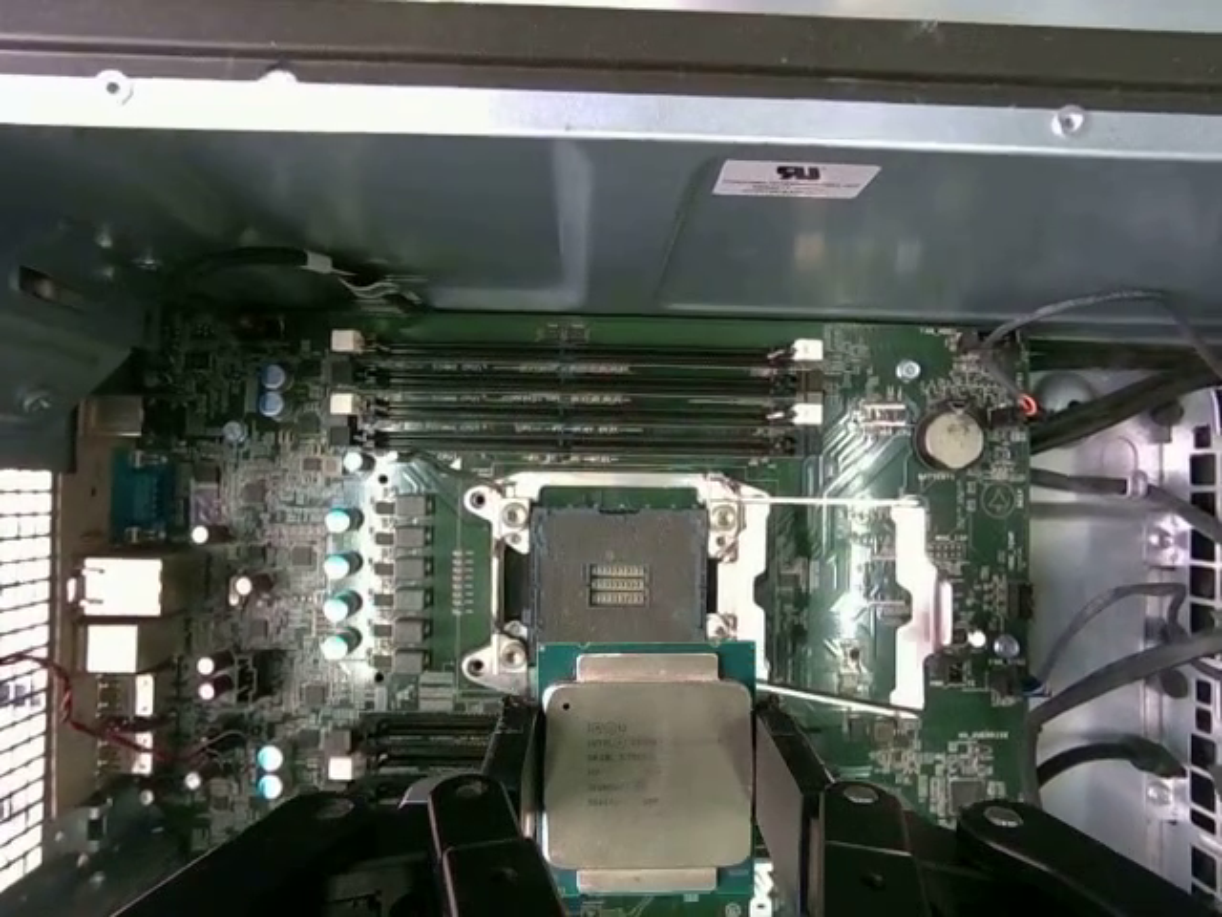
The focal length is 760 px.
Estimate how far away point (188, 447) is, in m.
0.254
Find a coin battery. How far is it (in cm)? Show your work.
Location: (949, 436)
Edges: (925, 463), (975, 413)
Apparent span = sqrt((975 - 925)^2 + (463 - 413)^2) = 71 px
Actual span ≈ 2.4 cm
Depth = focal length * actual span / apparent span = 760 * 2.4 / 71 = 25.7 cm
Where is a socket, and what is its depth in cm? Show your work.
Location: (613, 570)
Edges: (531, 575), (707, 575)
Apparent span = 707 - 531 = 176 px
Actual span ≈ 5.9 cm
Depth = focal length * actual span / apparent span = 760 * 5.9 / 176 = 25.5 cm
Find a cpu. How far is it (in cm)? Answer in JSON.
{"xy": [644, 780], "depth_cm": 15.0}
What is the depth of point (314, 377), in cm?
25.6
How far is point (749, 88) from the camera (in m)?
0.109
